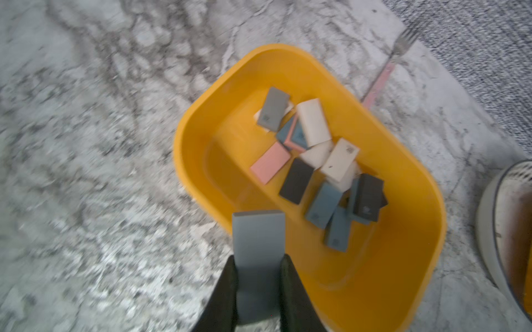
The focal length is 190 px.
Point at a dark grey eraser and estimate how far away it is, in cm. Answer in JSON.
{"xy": [272, 112], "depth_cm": 21.1}
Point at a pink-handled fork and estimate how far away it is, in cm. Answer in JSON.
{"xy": [407, 37], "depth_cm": 31.8}
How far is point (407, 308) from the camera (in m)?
0.159
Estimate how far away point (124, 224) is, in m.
0.182
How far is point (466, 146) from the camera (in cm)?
29.5
